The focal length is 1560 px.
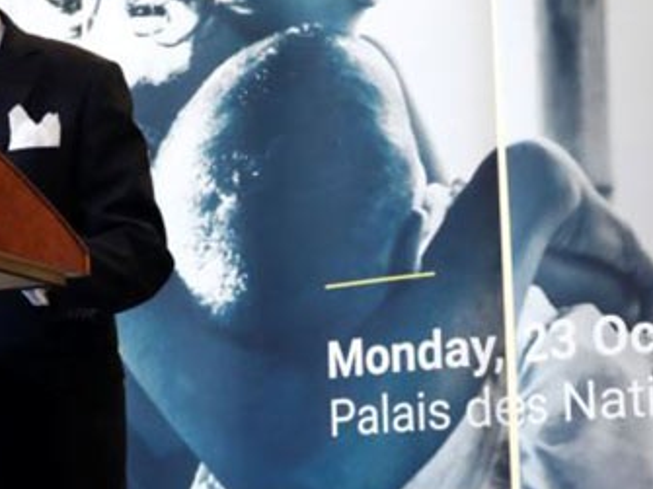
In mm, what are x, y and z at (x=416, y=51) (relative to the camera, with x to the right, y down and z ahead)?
(181, -387, 3163)

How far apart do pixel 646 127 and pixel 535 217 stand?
0.88 feet

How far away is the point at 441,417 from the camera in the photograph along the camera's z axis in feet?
9.98

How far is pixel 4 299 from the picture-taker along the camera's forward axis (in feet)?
6.75

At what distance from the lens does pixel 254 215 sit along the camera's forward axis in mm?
3321

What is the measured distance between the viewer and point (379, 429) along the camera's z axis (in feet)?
10.2

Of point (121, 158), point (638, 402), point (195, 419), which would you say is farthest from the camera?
point (195, 419)

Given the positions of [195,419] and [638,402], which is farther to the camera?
[195,419]

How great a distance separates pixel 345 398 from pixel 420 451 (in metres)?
0.20

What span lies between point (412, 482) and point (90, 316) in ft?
3.79

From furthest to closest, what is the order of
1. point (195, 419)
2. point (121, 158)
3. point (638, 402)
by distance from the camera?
1. point (195, 419)
2. point (638, 402)
3. point (121, 158)

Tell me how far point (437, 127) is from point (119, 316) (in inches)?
34.6

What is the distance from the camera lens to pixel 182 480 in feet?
11.0

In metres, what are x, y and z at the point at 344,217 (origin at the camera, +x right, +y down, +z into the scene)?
(0.04, -0.06, 3.20)

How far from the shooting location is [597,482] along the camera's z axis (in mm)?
2834

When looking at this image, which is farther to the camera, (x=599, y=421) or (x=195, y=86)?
(x=195, y=86)

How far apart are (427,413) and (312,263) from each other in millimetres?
408

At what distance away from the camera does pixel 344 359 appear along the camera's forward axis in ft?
10.4

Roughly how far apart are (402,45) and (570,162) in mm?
465

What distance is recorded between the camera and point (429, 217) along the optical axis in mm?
3102

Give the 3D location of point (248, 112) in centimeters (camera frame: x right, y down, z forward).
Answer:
(-17, -28, 336)

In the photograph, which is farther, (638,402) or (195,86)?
(195,86)

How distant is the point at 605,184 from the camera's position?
2889mm
